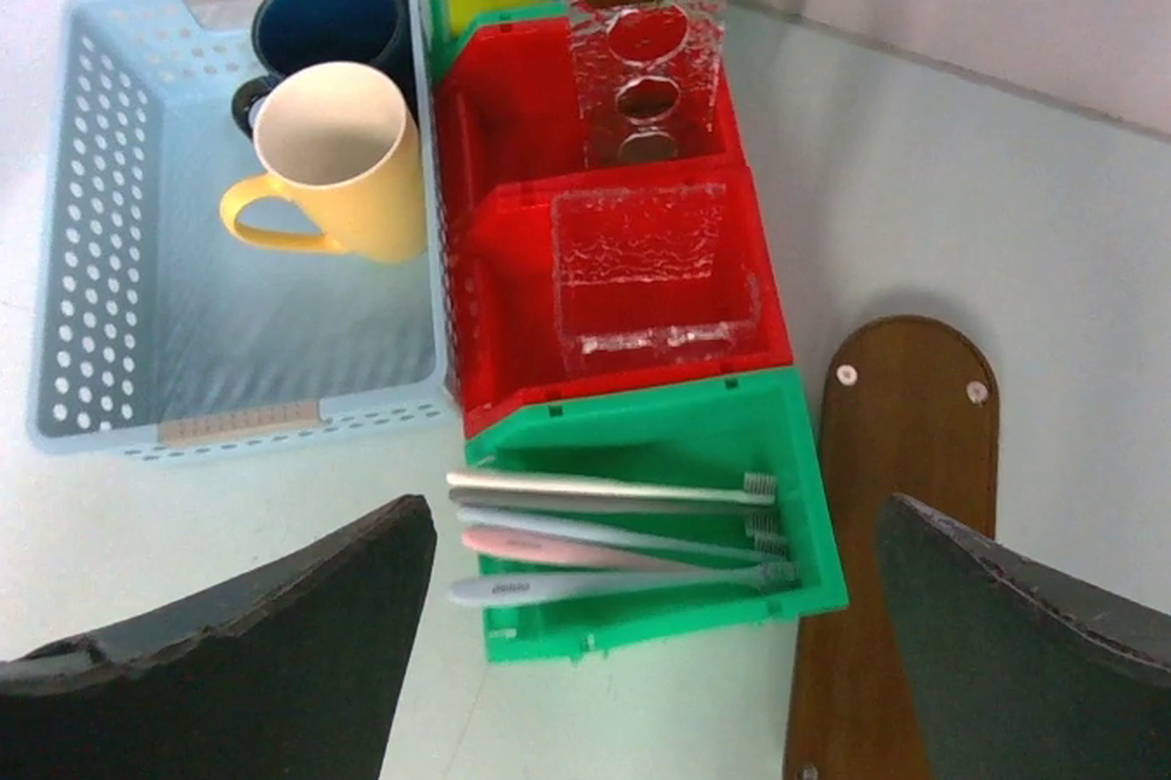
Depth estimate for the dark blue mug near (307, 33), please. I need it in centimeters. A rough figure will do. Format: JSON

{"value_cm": 46}

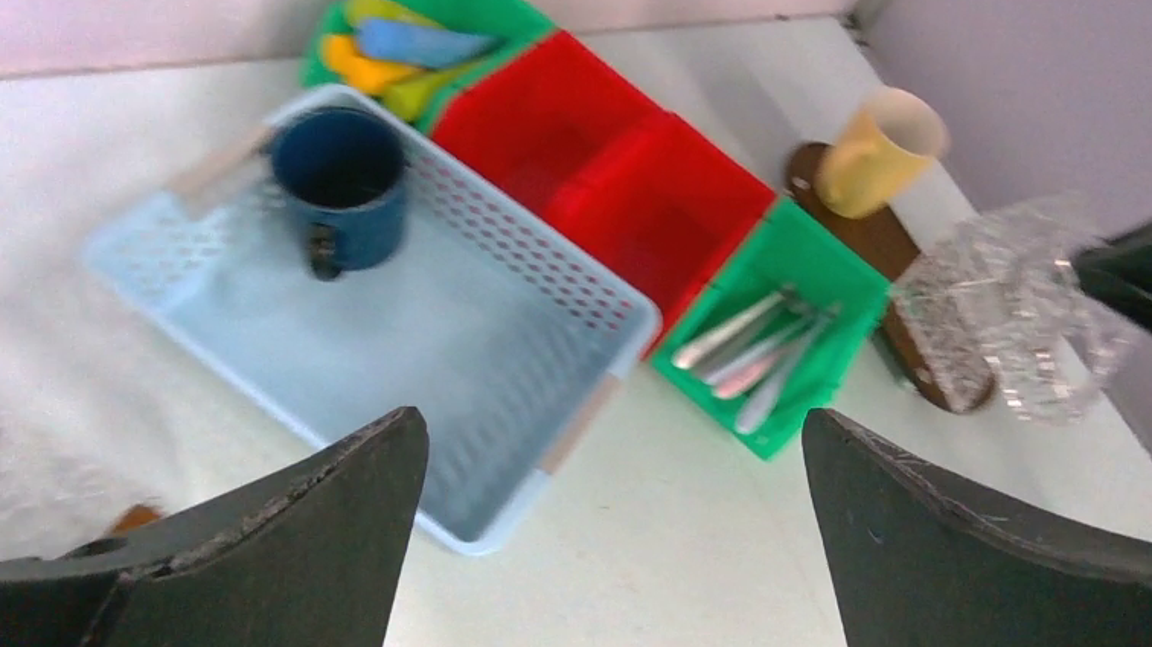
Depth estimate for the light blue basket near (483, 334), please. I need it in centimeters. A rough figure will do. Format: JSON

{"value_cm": 50}

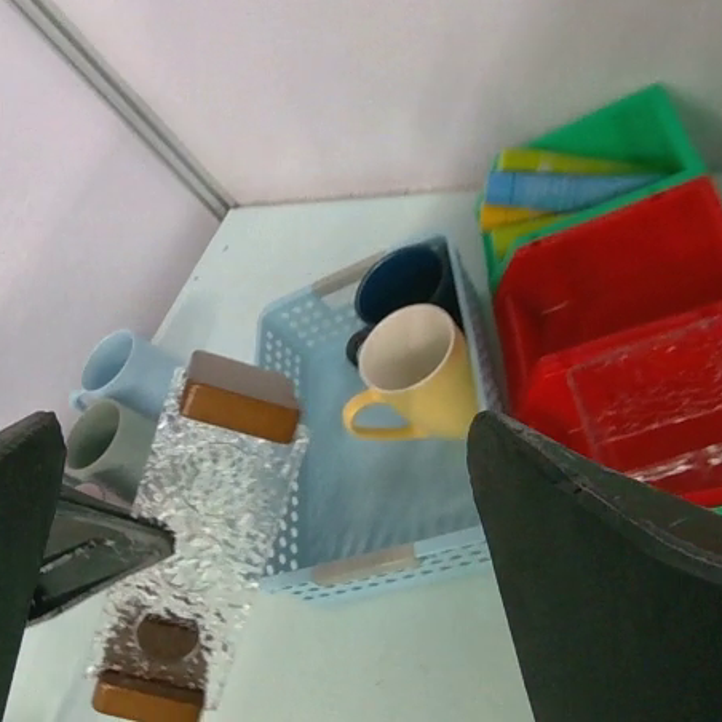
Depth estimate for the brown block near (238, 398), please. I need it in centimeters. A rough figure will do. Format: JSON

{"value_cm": 34}

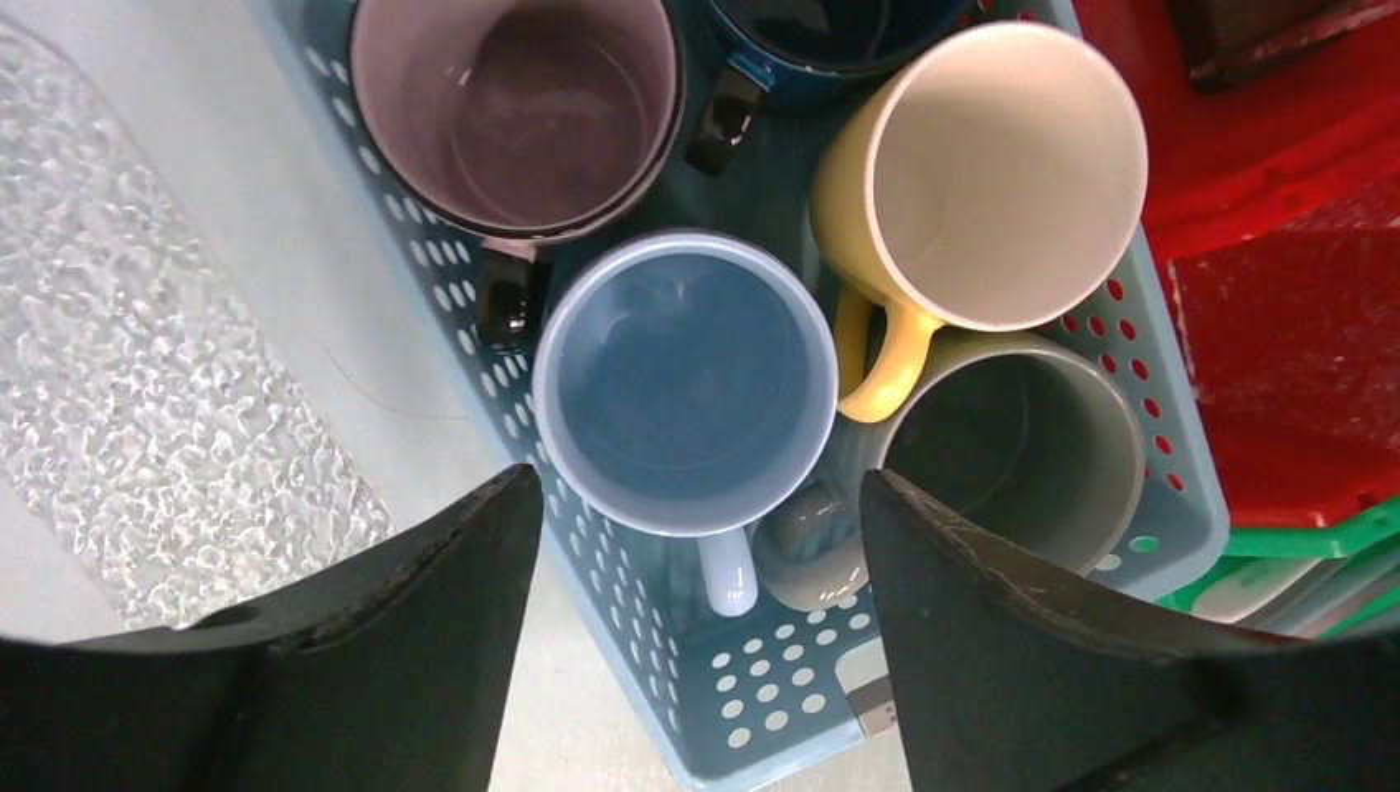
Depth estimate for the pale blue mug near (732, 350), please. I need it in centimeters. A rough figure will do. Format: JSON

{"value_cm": 25}

